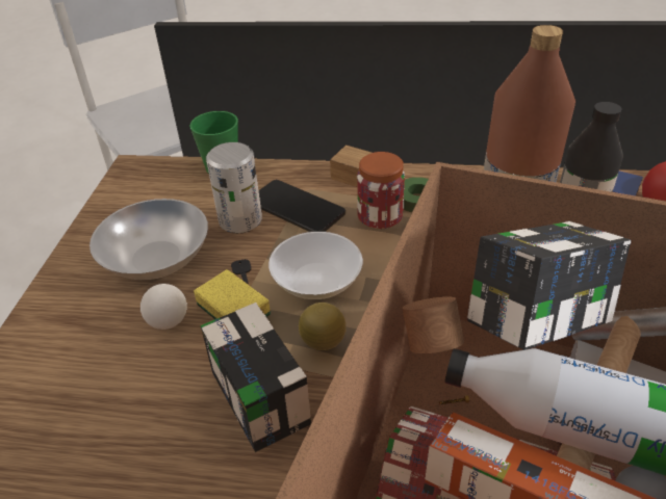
Of the box located at (x=257, y=375) and the phone located at (x=299, y=207), the shallower in depth is the box.
The distance between the lens and the spot at (x=359, y=356) is 18.9 inches.
Behind the bottle located at (x=608, y=413), at a greater camera distance, sits the bowl located at (x=315, y=264), by 15.9 inches.
